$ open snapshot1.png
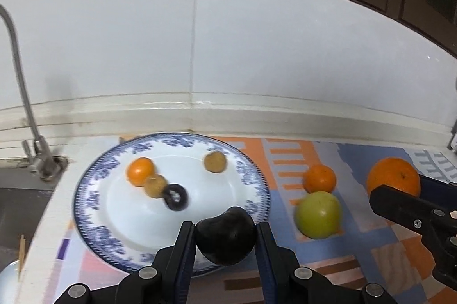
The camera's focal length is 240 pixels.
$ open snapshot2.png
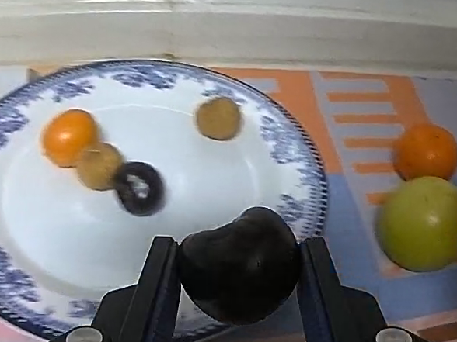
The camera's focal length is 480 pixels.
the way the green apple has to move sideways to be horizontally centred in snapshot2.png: left.
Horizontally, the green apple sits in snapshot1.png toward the right.
